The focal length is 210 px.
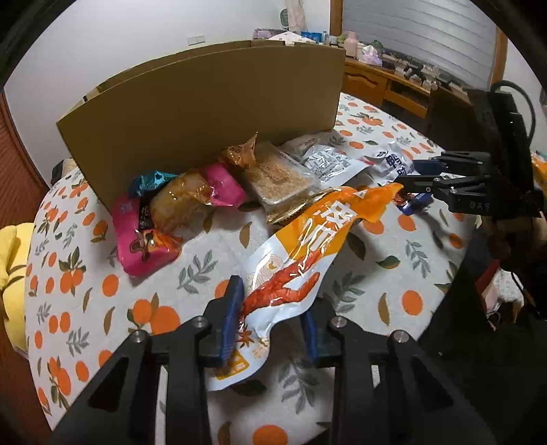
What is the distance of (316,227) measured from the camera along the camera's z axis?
0.119 meters

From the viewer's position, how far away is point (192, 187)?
15.5 centimetres

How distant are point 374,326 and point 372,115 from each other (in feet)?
1.194

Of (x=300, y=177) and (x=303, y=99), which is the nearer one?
(x=300, y=177)

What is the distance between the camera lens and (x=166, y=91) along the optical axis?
0.121m

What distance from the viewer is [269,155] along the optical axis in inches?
7.81

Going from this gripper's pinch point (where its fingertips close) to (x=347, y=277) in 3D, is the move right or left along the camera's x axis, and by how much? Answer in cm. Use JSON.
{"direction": "right", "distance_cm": 5.5}

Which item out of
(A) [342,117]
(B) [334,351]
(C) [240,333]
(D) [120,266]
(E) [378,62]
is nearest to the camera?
(B) [334,351]

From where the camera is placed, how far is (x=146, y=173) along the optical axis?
163 millimetres

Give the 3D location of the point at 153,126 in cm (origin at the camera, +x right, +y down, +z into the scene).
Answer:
(-9.6, -8.2, 13.6)

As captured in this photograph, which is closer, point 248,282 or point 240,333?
point 240,333

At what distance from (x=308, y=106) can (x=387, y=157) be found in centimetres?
11.0

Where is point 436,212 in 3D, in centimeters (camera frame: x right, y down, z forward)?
(18.3, -1.7, 18.3)

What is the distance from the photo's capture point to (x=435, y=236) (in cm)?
16.4

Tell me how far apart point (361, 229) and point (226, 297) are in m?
0.128

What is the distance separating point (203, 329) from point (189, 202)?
10.8 cm

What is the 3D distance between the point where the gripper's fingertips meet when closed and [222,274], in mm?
39

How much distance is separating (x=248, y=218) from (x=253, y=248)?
0.098 ft

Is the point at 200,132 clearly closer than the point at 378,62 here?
Yes

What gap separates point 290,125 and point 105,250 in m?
0.244

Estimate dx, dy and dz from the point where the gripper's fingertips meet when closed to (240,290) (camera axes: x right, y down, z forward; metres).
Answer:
(-0.016, -0.002, -0.026)

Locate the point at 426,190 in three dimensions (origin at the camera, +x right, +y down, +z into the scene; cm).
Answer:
(14.8, -3.5, 16.1)

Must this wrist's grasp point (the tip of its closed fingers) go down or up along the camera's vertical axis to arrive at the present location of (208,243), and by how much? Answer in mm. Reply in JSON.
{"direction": "up", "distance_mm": 22}

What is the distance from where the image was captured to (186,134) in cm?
16.2

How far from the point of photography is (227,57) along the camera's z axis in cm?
12.6

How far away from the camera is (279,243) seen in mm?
121

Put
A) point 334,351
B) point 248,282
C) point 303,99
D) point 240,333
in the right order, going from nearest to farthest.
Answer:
point 334,351, point 240,333, point 248,282, point 303,99
